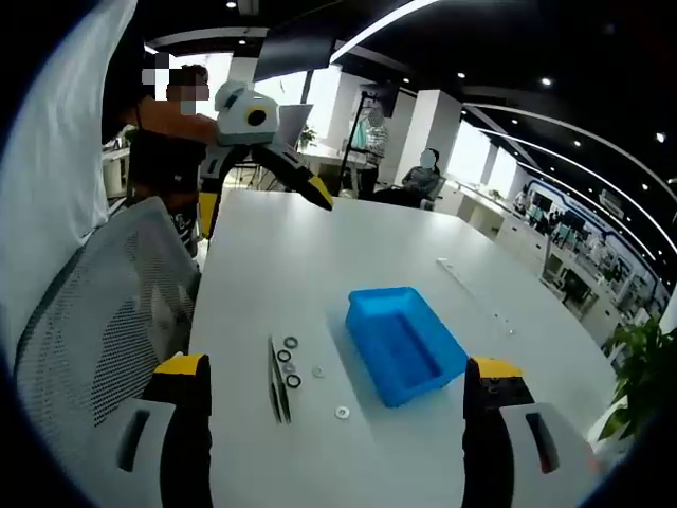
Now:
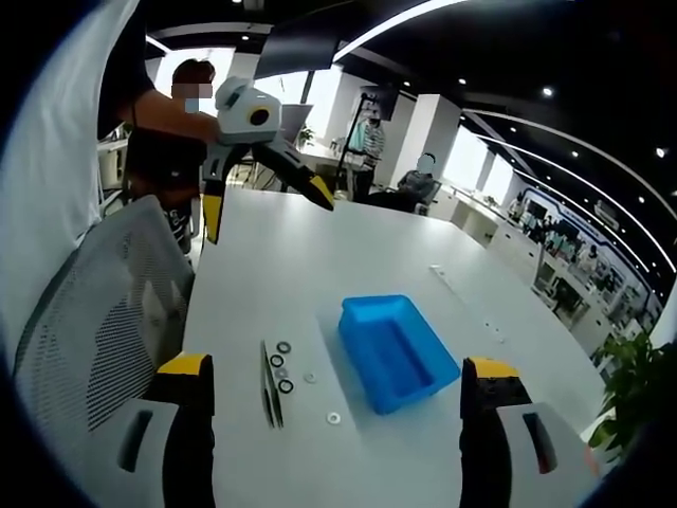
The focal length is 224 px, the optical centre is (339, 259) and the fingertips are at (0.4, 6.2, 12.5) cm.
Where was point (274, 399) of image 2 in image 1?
[281, 394]
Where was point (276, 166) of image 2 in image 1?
[275, 167]
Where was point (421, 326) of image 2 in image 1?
[430, 318]
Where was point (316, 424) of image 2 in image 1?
[324, 419]
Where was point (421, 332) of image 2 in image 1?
[430, 325]
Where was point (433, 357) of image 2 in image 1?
[442, 349]
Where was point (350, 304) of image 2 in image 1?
[357, 297]
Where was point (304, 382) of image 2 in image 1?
[312, 376]
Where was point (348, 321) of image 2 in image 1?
[355, 314]
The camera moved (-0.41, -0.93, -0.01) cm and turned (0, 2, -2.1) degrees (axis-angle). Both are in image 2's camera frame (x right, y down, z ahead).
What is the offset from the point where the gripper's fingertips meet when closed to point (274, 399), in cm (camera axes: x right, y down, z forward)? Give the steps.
Match in image 1: (281, 394)
Lens distortion: too large to triangulate
Depth by eye: about 20.8 cm
Right of the camera: about -7.3 cm
Down from the camera: about 15.8 cm
Offset = (right, down, depth) - fingertips = (-7.3, 15.8, 20.8) - (0.4, 6.2, 12.5) = (-7.7, 9.6, 8.3) cm
Is that point where the fingertips would close? no
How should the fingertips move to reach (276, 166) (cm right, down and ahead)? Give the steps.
Match in image 1: (275, 167)
Lens distortion: small
With the camera's turn undone = (275, 167) rotated by (0, -2, 2.1) degrees = (270, 164)
Parallax in x = 270 - 276 = -6 px, too small to triangulate
Depth by eye: about 25.5 cm
Right of the camera: about -7.9 cm
Down from the camera: about -11.5 cm
Offset = (right, down, depth) - fingertips = (-7.9, -11.5, 25.5) - (0.4, 6.2, 12.5) = (-8.3, -17.7, 13.0) cm
Is that point where the fingertips would close? no
